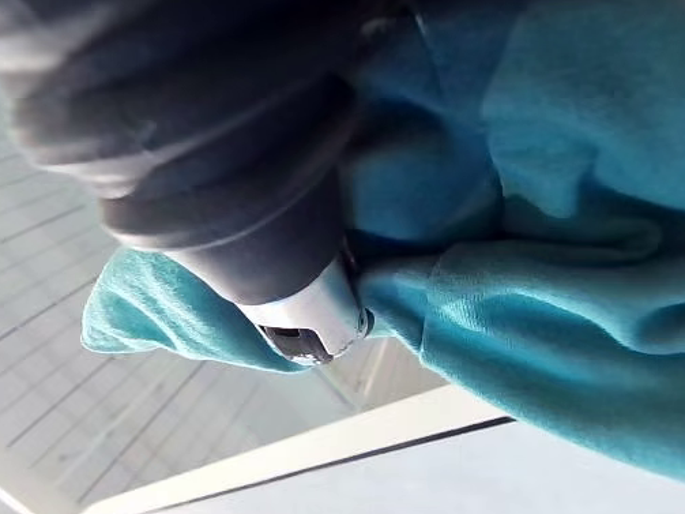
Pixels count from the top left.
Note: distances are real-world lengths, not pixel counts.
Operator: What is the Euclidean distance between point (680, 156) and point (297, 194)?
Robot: 6.7 cm
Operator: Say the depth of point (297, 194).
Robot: 7.7 cm
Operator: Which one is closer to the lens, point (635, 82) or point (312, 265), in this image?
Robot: point (635, 82)
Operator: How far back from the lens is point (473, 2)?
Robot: 7.3 cm
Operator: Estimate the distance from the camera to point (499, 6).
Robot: 7.2 cm
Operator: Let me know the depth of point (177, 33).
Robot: 6.1 cm
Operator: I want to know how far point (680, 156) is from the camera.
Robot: 7.1 cm
